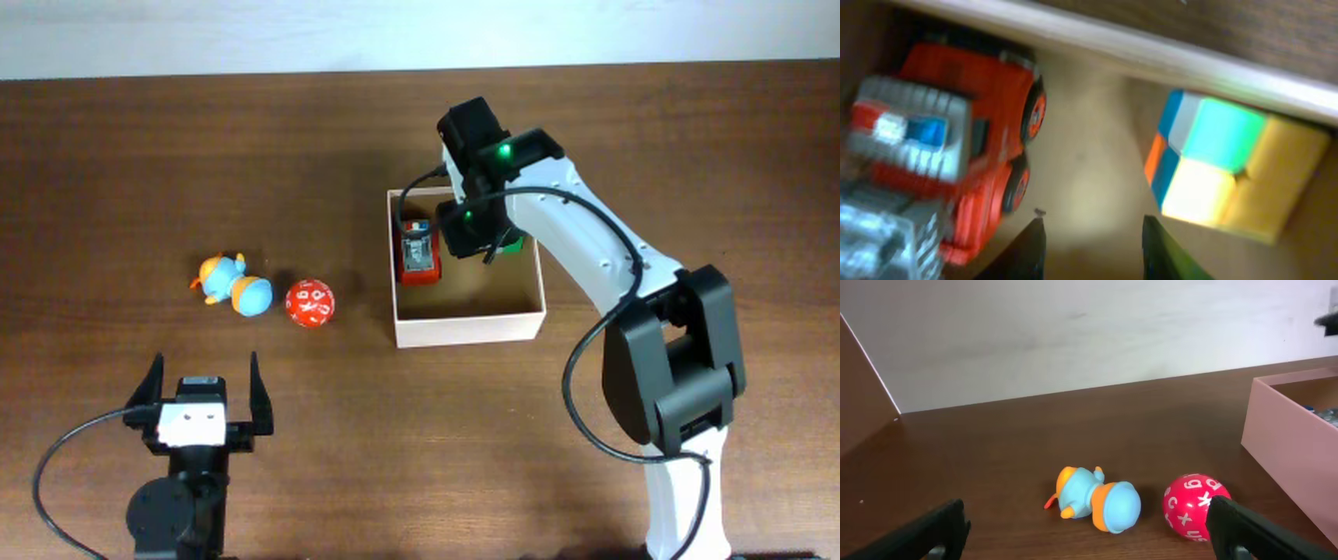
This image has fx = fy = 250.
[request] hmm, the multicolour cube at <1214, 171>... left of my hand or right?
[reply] right
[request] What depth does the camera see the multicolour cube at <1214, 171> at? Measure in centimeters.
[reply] 10.0 cm
